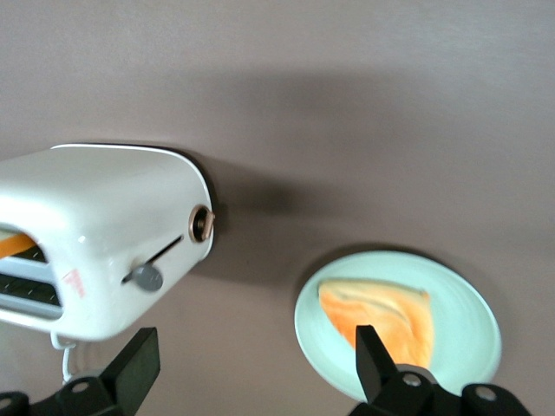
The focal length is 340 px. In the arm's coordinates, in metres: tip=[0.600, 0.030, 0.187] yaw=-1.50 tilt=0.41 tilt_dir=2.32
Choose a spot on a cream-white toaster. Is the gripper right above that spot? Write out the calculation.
Cream-white toaster: at (96, 235)
Going straight down, the gripper lands at: (335, 191)
Error right in the picture ≈ -0.139 m
Error up in the picture ≈ 0.007 m, ignoring height (the point only appears below the landing spot because of the viewpoint)
Picture right, in the arm's axes = (cos(yaw), sin(yaw)) = (cos(-1.50), sin(-1.50)) = (0.071, -0.997)
Picture up, in the arm's axes = (-sin(yaw), cos(yaw)) = (0.997, 0.071)
Move = error right × picture right + error up × picture up = -0.139 × (0.071, -0.997) + 0.007 × (0.997, 0.071) = (-0.003, 0.139) m
Target = tip + move = (0.600, 0.030) + (-0.003, 0.139) = (0.597, 0.169) m
Length of the move = √((-0.003)² + 0.139²) = 0.139 m
Lined up (within 0.02 m)? 0.139 ≥ 0.02, so no
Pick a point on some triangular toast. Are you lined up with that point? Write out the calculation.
Triangular toast: at (381, 316)
Going straight down, the gripper lands at: (335, 191)
Error right in the picture ≈ 0.055 m
Error up in the picture ≈ -0.108 m
Picture right, in the arm's axes = (cos(yaw), sin(yaw)) = (cos(-1.50), sin(-1.50)) = (0.071, -0.997)
Picture up, in the arm's axes = (-sin(yaw), cos(yaw)) = (0.997, 0.071)
Move = error right × picture right + error up × picture up = 0.055 × (0.071, -0.997) + (-0.108) × (0.997, 0.071) = (-0.104, -0.063) m
Target = tip + move = (0.600, 0.030) + (-0.104, -0.063) = (0.496, -0.033) m
Length of the move = √((-0.104)² + (-0.063)²) = 0.122 m
Lined up (within 0.02 m)? 0.122 ≥ 0.02, so no
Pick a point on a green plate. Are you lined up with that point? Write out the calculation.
Green plate: at (468, 347)
Going straight down, the gripper lands at: (335, 191)
Error right in the picture ≈ 0.142 m
Error up in the picture ≈ -0.152 m
Picture right, in the arm's axes = (cos(yaw), sin(yaw)) = (cos(-1.50), sin(-1.50)) = (0.071, -0.997)
Picture up, in the arm's axes = (-sin(yaw), cos(yaw)) = (0.997, 0.071)
Move = error right × picture right + error up × picture up = 0.142 × (0.071, -0.997) + (-0.152) × (0.997, 0.071) = (-0.141, -0.152) m
Target = tip + move = (0.600, 0.030) + (-0.141, -0.152) = (0.459, -0.122) m
Length of the move = √((-0.141)² + (-0.152)²) = 0.207 m
Lined up (within 0.02 m)? 0.207 ≥ 0.02, so no
